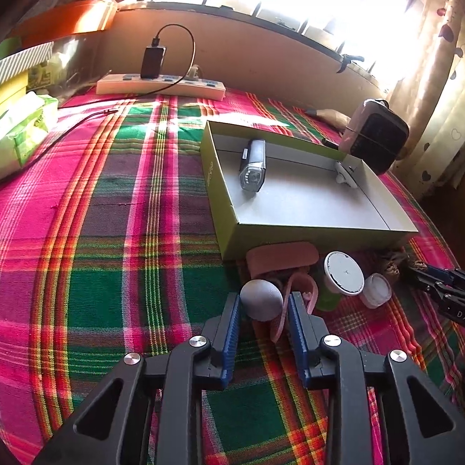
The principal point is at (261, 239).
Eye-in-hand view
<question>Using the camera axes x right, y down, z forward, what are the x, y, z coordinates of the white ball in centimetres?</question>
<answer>[0.0, 2.9, 11.0]</answer>
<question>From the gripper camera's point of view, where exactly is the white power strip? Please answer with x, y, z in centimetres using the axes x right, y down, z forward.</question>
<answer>[-26.8, -28.6, 24.4]</answer>
